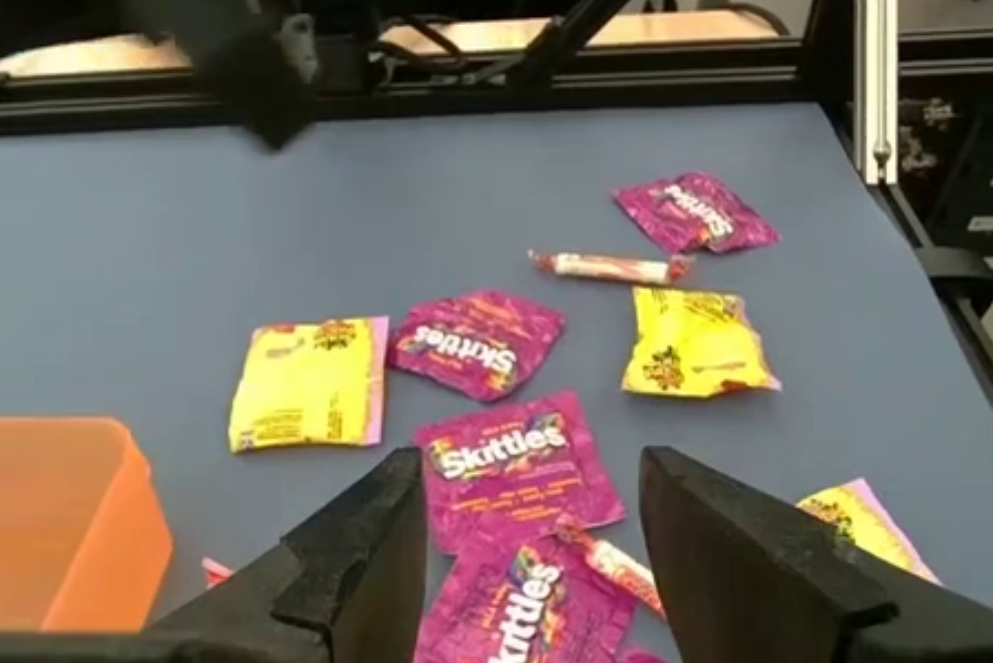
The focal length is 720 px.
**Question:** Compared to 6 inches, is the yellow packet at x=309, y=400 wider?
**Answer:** Nope

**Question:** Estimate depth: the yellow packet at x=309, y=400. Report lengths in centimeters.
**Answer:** Around 35.5 centimeters

